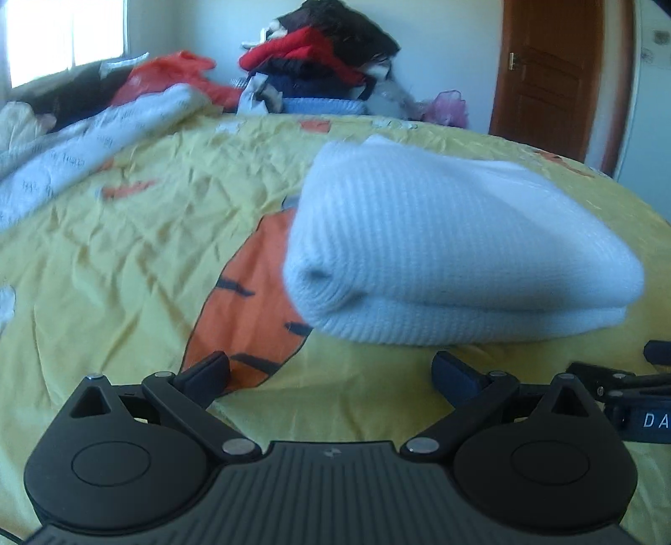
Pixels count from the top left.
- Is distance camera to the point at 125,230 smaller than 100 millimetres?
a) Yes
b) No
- b
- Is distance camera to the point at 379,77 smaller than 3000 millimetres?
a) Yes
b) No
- a
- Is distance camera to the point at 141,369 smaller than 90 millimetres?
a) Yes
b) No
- b
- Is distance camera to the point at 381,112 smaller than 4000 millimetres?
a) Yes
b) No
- a
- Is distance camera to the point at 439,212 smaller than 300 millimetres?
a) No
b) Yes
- b
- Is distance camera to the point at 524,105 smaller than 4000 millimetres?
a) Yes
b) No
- a
